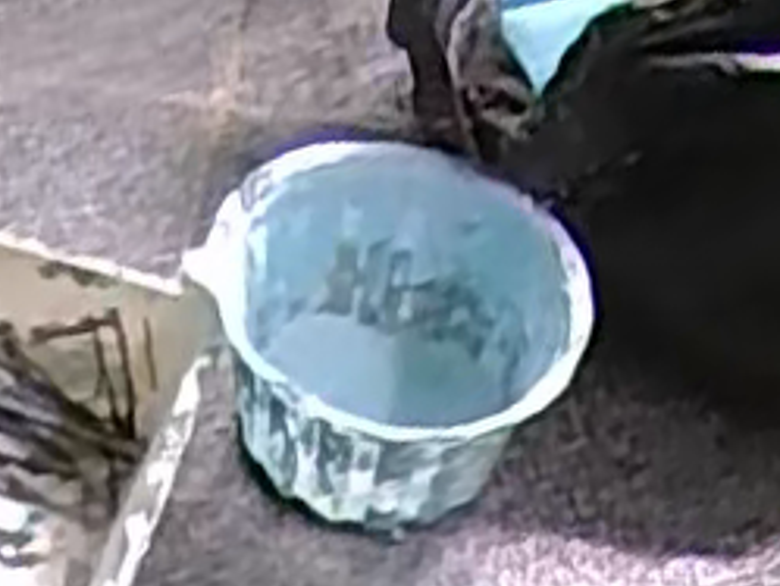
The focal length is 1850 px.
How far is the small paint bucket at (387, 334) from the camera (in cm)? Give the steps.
Endpoints: (181, 272), (588, 272)
Physical span ≈ 14.1 cm
Span in pixels = 588 - 181 = 407 px
Depth = focal length · physical span / span in pixels = 1850 · 14.1 / 407 = 64.1 cm
